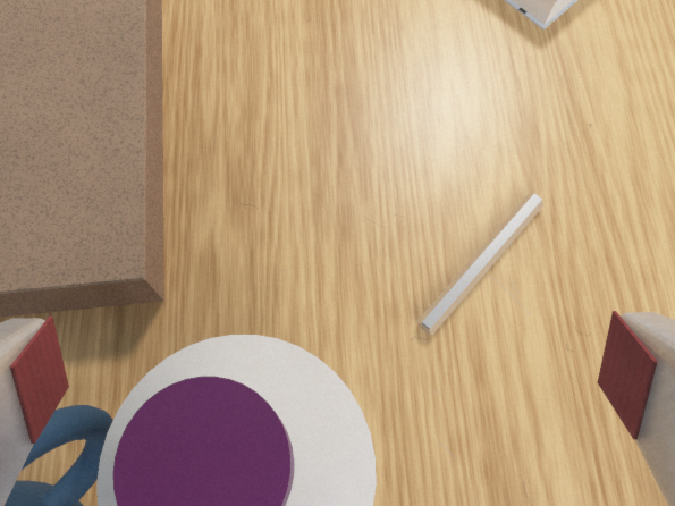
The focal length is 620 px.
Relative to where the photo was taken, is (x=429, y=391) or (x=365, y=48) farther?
(x=365, y=48)

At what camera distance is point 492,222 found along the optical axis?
0.275 metres

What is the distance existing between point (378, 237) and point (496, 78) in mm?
103

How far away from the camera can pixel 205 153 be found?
285mm

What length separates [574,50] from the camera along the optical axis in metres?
0.309

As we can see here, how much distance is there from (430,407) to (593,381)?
0.220ft

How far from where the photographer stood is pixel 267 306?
260mm

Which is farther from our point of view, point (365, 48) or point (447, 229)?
point (365, 48)

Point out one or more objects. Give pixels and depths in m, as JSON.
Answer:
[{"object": "bottle", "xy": [238, 439], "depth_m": 0.106}, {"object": "box", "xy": [48, 150], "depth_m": 0.250}]

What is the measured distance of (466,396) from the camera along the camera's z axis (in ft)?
0.815

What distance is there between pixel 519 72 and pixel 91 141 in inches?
7.96

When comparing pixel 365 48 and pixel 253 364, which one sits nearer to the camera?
pixel 253 364

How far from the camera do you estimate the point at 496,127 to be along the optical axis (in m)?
0.293

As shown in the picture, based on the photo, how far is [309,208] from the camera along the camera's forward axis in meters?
0.276

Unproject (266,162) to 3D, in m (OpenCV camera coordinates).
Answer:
(-0.033, -0.042, 0.284)

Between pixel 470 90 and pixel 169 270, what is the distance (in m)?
0.166

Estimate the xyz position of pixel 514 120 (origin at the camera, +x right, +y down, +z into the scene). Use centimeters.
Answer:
(8.4, -6.3, 29.4)

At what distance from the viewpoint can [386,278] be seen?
265mm
